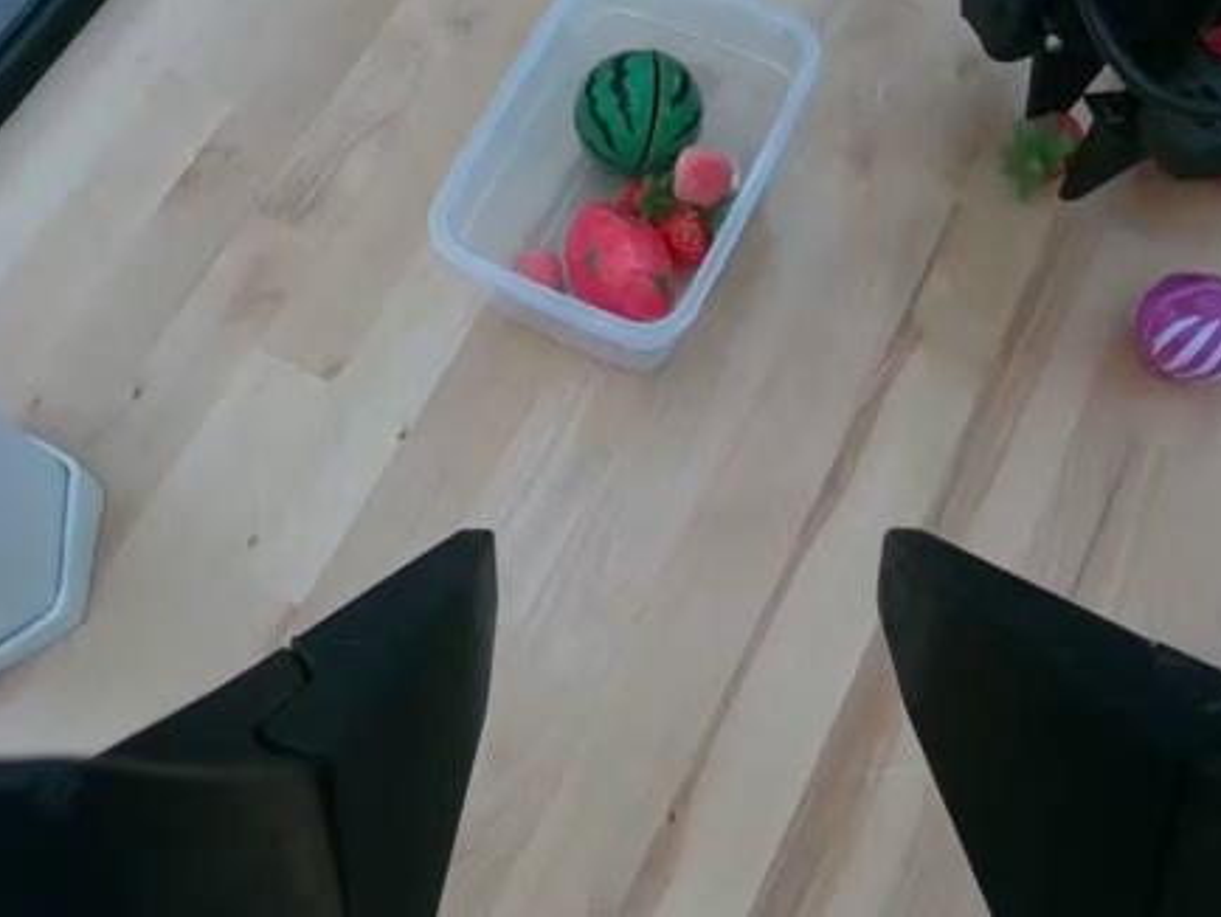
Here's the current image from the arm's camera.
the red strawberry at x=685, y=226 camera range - 43.0cm
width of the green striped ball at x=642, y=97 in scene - 6.0cm
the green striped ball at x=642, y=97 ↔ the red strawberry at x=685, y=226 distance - 6.2cm
